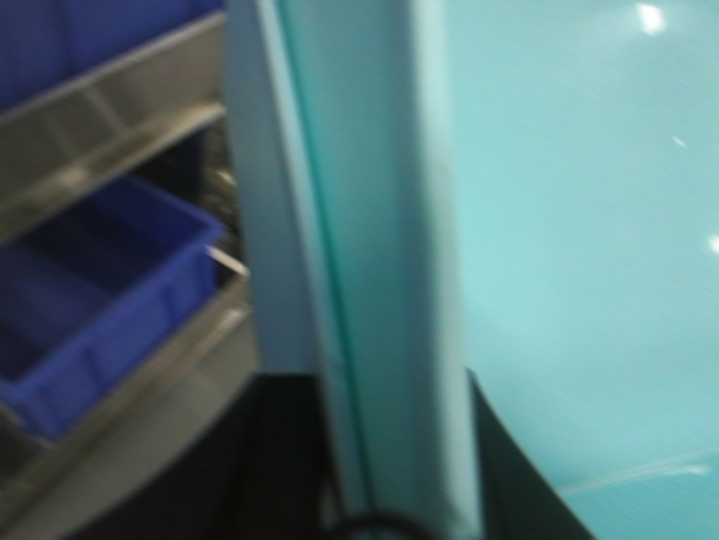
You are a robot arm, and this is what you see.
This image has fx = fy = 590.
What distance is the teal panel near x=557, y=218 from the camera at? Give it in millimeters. 211 millimetres
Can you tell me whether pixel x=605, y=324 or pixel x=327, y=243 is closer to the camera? Pixel x=327, y=243
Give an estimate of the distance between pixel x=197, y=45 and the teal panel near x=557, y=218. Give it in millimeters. 436 millimetres
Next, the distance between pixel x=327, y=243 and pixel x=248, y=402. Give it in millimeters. 28 millimetres
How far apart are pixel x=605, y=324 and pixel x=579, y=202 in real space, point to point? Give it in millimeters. 45 millimetres
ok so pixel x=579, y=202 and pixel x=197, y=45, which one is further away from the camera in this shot Pixel x=197, y=45
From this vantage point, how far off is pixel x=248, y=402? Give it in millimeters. 95 millimetres
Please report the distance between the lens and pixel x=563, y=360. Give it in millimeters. 217 millimetres
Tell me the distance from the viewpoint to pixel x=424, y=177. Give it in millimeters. 68 millimetres
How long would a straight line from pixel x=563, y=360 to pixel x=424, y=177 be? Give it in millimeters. 170 millimetres
